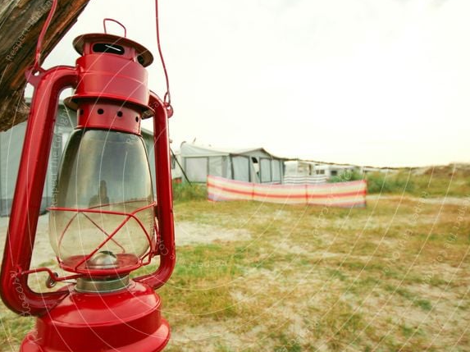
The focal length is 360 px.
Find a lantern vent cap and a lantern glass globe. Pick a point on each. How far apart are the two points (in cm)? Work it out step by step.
Lantern vent cap: at (112, 43), depth ≈ 24.9 cm
Lantern glass globe: at (102, 201), depth ≈ 27.1 cm
Gap across the image ≈ 11.1 cm
Depth gap = 27.1 − 24.9 = 2.2 cm
Total distance = √(gap across the image² + depth gap²) = √(11.1² + 2.2²) = 11.3 cm
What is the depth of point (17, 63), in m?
0.300
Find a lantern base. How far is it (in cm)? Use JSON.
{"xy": [98, 334], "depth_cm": 23.7}
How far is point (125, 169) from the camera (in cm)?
27.1
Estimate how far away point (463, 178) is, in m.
0.394
